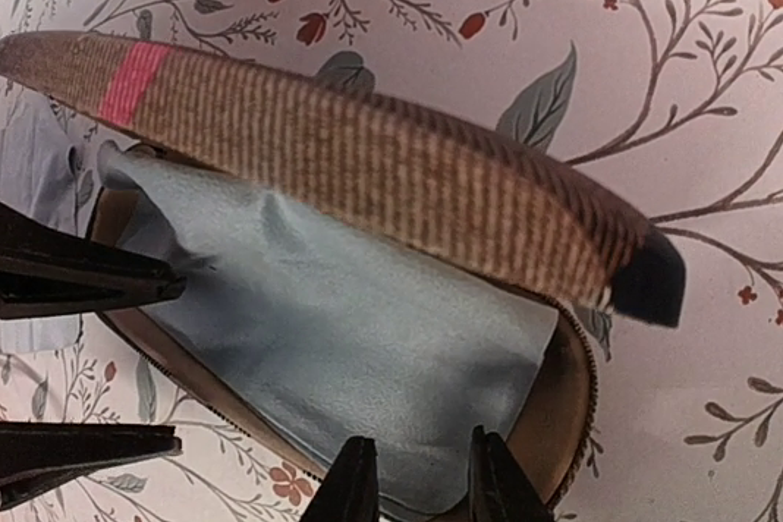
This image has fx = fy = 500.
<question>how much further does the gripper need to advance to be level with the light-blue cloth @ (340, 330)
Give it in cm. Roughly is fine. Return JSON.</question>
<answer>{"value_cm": 3}</answer>
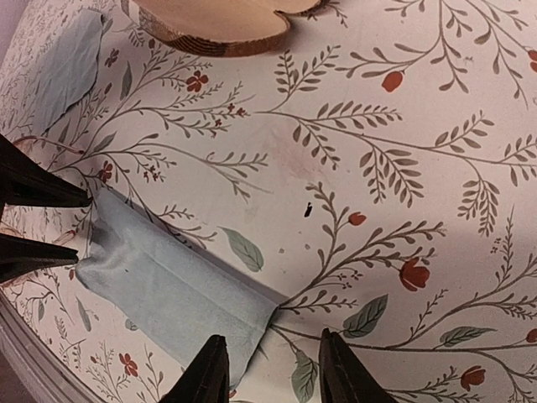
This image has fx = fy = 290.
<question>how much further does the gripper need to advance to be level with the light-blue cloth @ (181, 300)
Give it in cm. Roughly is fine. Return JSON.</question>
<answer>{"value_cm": 4}</answer>
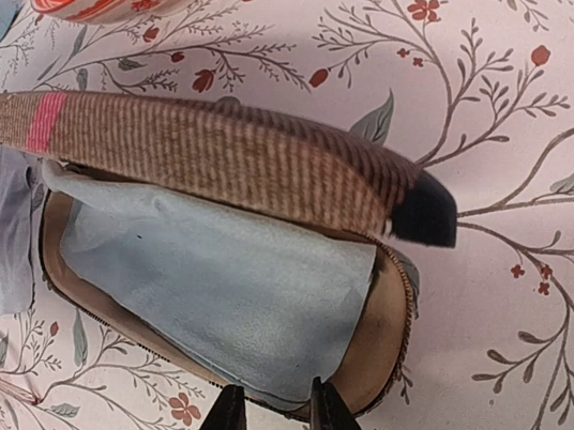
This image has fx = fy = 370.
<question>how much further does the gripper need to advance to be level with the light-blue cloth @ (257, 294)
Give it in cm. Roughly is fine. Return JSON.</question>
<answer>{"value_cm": 3}</answer>
